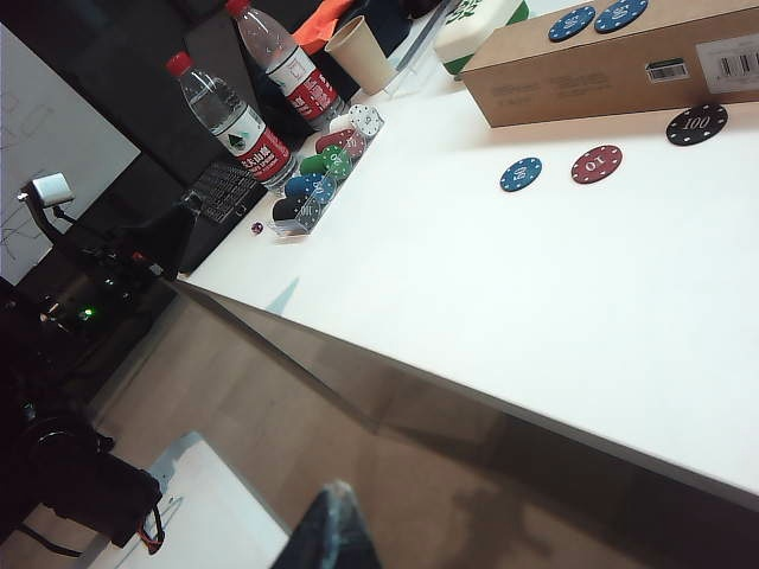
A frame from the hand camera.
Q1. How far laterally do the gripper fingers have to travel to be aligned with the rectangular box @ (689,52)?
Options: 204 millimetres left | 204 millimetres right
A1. 204 millimetres right

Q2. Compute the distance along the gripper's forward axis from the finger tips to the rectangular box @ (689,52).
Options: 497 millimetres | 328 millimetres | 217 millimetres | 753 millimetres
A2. 328 millimetres

